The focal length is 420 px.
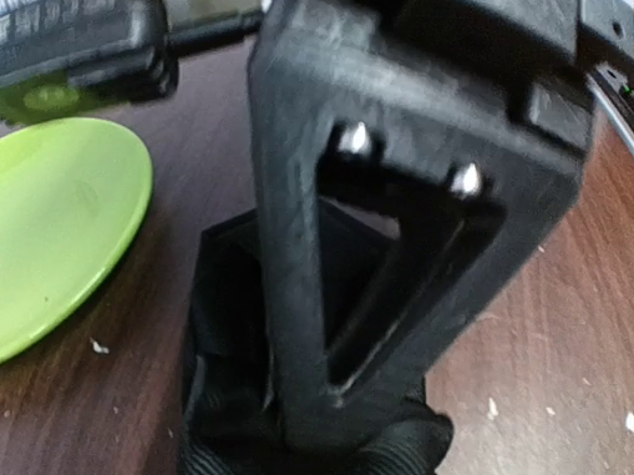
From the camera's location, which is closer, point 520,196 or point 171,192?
point 520,196

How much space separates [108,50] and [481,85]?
0.072m

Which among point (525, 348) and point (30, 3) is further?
point (525, 348)

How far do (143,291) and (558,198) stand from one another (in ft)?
0.428

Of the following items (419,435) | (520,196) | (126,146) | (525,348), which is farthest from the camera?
(126,146)

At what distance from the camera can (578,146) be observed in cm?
6.3

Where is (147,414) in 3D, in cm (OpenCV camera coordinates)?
(-5.0, 5.1, 10.8)

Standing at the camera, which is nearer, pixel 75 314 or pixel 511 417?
pixel 511 417

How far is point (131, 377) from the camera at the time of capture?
0.382 feet

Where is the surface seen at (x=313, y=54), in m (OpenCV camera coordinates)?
(0.000, -0.026, 0.056)

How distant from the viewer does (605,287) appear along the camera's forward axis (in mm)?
142

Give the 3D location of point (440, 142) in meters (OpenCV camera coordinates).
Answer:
(0.019, -0.015, 0.063)

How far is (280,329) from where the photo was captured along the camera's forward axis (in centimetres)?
7.2

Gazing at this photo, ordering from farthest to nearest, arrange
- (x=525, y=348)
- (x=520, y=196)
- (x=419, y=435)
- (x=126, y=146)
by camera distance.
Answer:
1. (x=126, y=146)
2. (x=525, y=348)
3. (x=419, y=435)
4. (x=520, y=196)

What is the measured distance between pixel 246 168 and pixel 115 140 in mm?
65

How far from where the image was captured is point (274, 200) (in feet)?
0.208

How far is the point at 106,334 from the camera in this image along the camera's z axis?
0.127 m

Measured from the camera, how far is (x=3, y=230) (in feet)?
0.517

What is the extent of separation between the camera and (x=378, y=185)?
80mm

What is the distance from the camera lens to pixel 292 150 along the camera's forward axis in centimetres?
6.1

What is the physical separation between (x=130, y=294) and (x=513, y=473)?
0.137 metres

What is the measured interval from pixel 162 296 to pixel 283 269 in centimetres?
8.7

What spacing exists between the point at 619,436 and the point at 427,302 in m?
0.093
